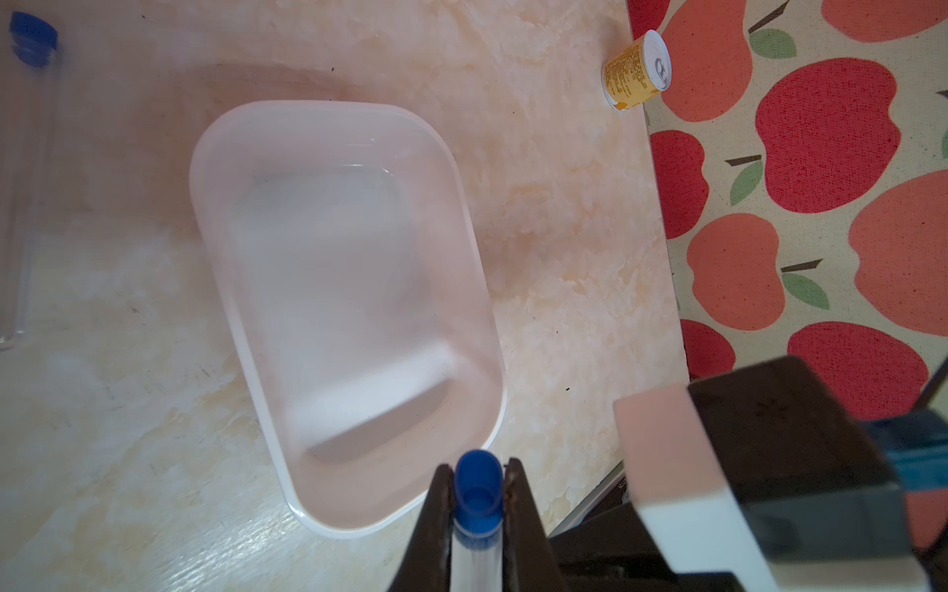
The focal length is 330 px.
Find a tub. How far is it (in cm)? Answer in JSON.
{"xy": [328, 105], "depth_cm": 20.0}
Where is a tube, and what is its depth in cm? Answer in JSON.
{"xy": [472, 560], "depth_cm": 6.4}
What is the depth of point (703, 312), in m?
0.621
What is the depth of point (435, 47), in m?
0.326
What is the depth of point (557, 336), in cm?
40.1
